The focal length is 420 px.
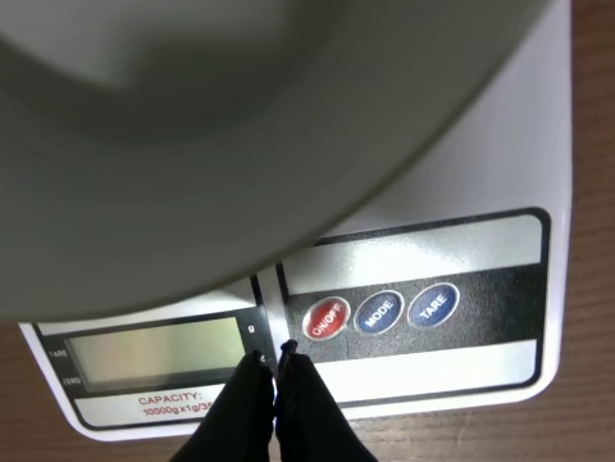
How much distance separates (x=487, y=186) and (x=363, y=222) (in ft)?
0.100

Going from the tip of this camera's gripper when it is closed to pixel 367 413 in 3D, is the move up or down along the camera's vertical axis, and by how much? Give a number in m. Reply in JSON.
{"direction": "down", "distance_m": 0.022}

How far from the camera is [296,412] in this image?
0.226 feet

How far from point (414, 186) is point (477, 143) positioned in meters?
0.017

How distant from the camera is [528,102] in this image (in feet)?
0.318

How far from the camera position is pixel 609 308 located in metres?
0.133

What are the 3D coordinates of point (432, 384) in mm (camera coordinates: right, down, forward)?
(36, 45, 124)

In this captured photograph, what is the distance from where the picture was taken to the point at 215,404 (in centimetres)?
6.9

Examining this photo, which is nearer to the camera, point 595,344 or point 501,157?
point 501,157

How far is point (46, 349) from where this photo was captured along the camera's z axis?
118 millimetres

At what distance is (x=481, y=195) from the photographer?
0.103 meters

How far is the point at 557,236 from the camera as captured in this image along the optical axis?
10.7cm

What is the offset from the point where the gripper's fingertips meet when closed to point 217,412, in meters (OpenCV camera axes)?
(-0.006, -0.005, -0.029)

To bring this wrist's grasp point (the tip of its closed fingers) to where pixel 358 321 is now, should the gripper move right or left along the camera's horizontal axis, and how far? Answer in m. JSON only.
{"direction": "right", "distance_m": 0.022}

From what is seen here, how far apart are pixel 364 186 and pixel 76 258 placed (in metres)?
0.036

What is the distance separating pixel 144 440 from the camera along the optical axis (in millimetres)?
148

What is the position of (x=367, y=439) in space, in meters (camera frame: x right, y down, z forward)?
(0.021, 0.073, 0.147)

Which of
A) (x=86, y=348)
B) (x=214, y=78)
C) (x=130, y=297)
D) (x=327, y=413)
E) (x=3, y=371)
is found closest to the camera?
(x=130, y=297)

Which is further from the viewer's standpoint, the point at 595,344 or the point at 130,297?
the point at 595,344

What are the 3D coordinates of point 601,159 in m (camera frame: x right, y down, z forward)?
(0.082, -0.020, 0.121)

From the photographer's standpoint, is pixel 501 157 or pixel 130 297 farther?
pixel 501 157

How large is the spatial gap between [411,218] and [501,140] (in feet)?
0.088

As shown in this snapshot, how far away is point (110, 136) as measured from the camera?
9.1cm

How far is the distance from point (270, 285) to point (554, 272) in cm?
7.3

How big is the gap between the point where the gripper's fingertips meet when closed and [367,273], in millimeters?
36

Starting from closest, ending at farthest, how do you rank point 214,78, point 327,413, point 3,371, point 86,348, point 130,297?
point 130,297 < point 327,413 < point 214,78 < point 86,348 < point 3,371

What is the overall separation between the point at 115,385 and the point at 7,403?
59 mm
